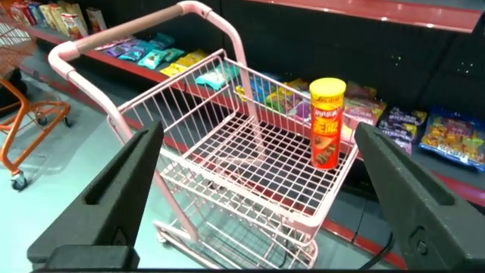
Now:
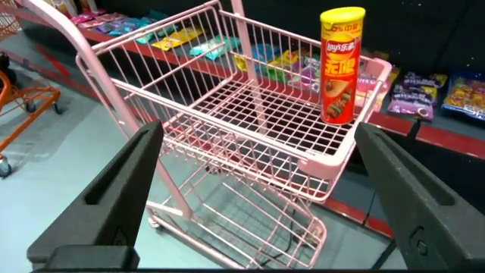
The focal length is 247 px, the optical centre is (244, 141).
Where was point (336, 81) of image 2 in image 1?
[322, 137]
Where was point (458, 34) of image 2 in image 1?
[436, 78]
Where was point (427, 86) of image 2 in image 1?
[409, 123]
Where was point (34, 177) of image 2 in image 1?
[47, 189]
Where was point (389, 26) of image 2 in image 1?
[377, 67]
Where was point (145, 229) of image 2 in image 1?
[152, 242]
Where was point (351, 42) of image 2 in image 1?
[334, 110]
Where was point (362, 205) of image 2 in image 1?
[351, 224]
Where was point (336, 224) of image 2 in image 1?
[328, 241]
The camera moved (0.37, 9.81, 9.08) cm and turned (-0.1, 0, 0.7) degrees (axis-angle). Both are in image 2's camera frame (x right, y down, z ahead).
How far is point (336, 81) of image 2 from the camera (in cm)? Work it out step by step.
Match in image 1: (322, 137)
Lens distortion: small
Without the rotation = (322, 137) rotated by (0.1, 0, -0.7) degrees = (322, 136)
Shift in y = 136 - 81 = 55 px
Pixels from centre = 136 - 141 = -5 px
Depth = (focal length × move down - pixels from centre × move ahead) / shift = (247 × 9.81 - (-5) × 9.08) / 55 = (2423.07 - (-45.4)) / 55 = 2468.47 / 55 = 44.9 cm
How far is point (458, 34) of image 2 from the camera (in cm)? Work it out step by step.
Match in image 1: (436, 78)
Lens distortion: small
Without the rotation = (436, 78) rotated by (0.1, 0, -0.7) degrees = (435, 75)
Shift in y = 75 - 34 = 41 px
Pixels from centre = 75 - 141 = -66 px
Depth = (focal length × move down - pixels from centre × move ahead) / shift = (247 × 9.81 - (-66) × 9.08) / 41 = (2423.07 - (-599.28)) / 41 = 3022.35 / 41 = 73.7 cm
